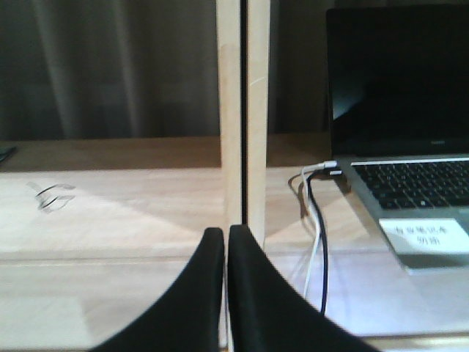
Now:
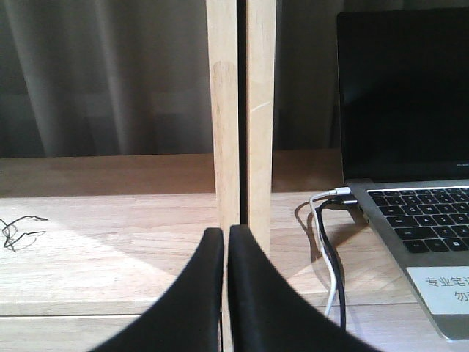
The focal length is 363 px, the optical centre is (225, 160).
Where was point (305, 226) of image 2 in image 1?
[297, 192]
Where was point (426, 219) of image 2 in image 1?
[399, 185]
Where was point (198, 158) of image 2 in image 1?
[203, 140]
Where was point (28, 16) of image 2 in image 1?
[52, 12]
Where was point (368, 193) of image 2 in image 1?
[351, 166]
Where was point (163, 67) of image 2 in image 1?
[172, 59]
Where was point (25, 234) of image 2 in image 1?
[56, 199]
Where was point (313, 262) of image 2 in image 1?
[302, 218]
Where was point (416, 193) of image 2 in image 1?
[394, 165]
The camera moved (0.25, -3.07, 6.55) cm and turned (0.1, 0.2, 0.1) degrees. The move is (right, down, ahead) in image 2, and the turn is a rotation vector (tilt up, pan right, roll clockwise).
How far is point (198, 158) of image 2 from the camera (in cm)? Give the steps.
Same point in image 1: (203, 140)
Lens distortion: small
Corrected for the turn = (203, 140) rotated by (-0.1, -0.2, -0.1) degrees = (202, 141)
Parallax in y = 141 - 158 = -17 px
Pixels from centre = 141 - 160 = -19 px
Depth = (focal length * move down - pixels from centre * move ahead) / parallax = (363 * (-3.07) - (-19) * 6.55) / (-17) = (-1114.41 - (-124.45)) / (-17) = -989.96 / (-17) = 58.2 cm
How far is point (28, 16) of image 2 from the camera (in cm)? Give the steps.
Same point in image 1: (52, 12)
Lens distortion: small
Corrected for the turn = (52, 12) rotated by (-0.1, -0.2, -0.1) degrees = (50, 13)
Parallax in x = 50 - 28 = 22 px
Pixels from centre = 50 - 225 = -175 px
Depth = (focal length * move right - pixels from centre * move ahead) / parallax = (363 * 0.25 - (-175) * 6.55) / 22 = (90.75 - (-1146.25)) / 22 = 1237 / 22 = 56.2 cm
